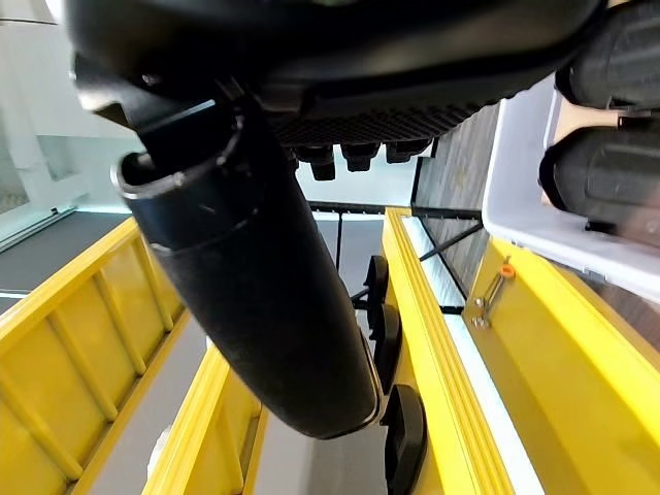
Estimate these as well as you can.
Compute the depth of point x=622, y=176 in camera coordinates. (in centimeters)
38.3 centimeters from the camera.

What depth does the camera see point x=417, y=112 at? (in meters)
It's roughly 0.073 meters from the lens.

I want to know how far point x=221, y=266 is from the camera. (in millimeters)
59 millimeters, roughly.

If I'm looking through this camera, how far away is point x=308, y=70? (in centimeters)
It's about 6.0 centimeters away.

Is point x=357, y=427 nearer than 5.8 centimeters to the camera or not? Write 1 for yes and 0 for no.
0

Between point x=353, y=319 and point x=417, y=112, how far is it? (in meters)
~0.052 meters

